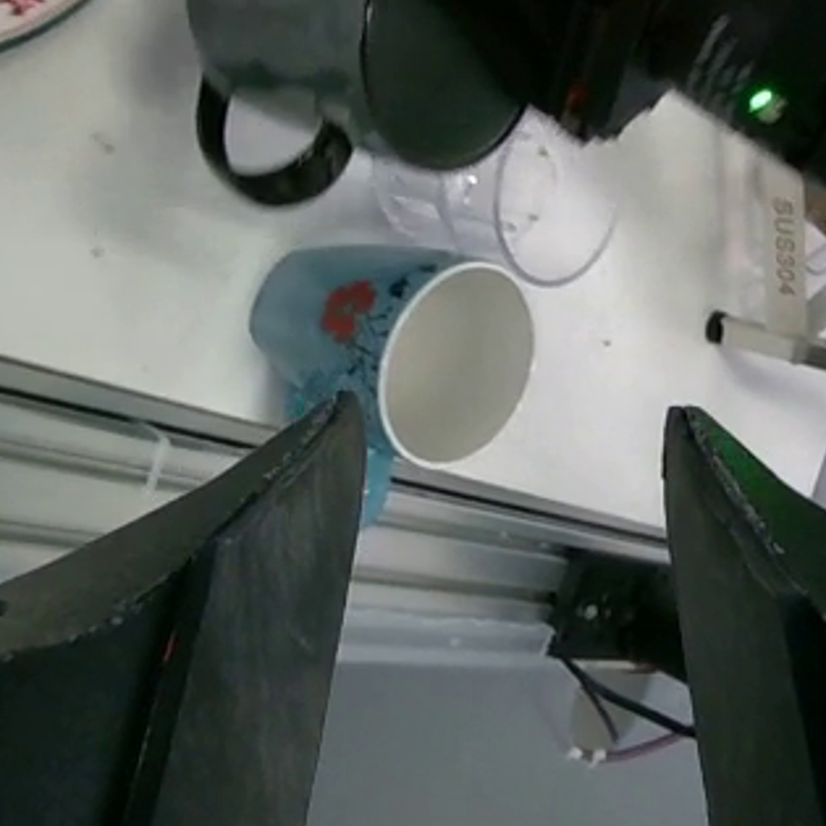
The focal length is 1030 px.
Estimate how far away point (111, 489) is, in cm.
40.1
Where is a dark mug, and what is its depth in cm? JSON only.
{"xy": [336, 17], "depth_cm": 28.4}
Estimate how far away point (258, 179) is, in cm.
39.2
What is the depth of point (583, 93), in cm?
30.5
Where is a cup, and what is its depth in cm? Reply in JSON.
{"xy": [447, 371], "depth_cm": 42.5}
